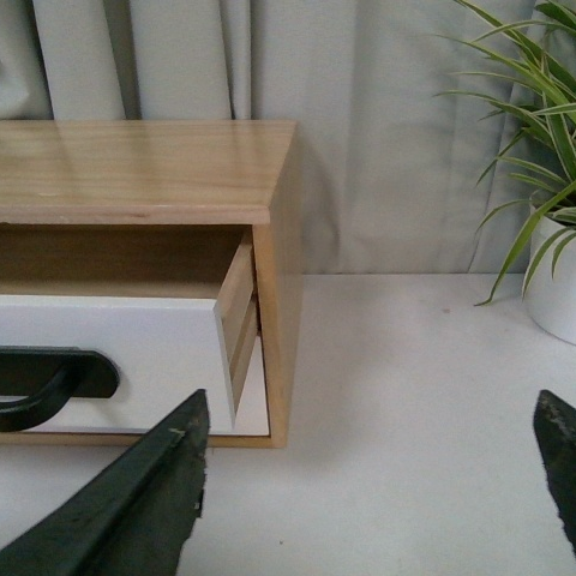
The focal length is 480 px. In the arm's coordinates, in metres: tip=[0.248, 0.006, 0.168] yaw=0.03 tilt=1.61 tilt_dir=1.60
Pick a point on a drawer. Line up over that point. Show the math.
Drawer: pixel (96, 337)
Where the gripper would land: below the image
Offset right in the image ≈ -0.115 m
Offset up in the image ≈ 0.106 m
Image right, in the arm's axes = (cos(yaw), sin(yaw)) = (cos(0.03), sin(0.03)) = (1.000, 0.030)
Image up, in the arm's axes = (-sin(yaw), cos(yaw)) = (-0.030, 1.000)
Move = offset right · image right + offset up · image up = -0.115 · (1.000, 0.030) + 0.106 · (-0.030, 1.000) = (-0.118, 0.103) m
Goal = tip + move = (0.248, 0.006) + (-0.118, 0.103) = (0.130, 0.109) m
Length of the move = √((-0.118)² + 0.103²) = 0.157 m
Already lined up (within 0.02 m)? 0.157 ≥ 0.02, so no
